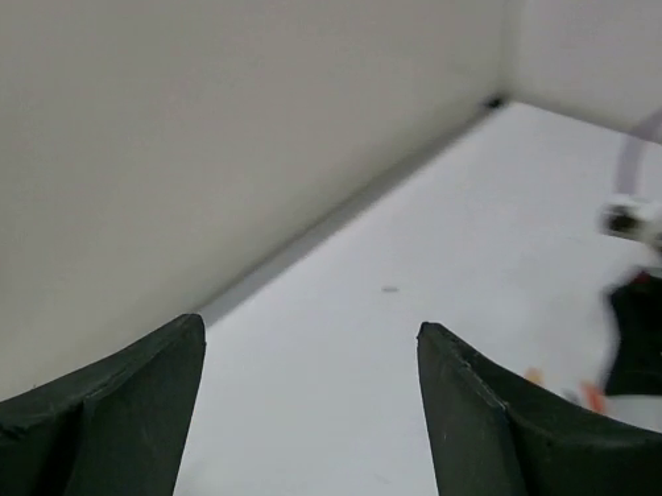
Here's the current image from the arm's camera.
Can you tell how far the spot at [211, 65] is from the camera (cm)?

approximately 60.0 cm

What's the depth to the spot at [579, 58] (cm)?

approximately 90.5 cm

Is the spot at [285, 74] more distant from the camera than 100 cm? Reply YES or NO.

NO

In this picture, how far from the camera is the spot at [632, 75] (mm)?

approximately 854 mm

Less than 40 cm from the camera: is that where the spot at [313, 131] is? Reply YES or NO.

NO

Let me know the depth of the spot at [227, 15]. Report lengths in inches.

approximately 23.0 in

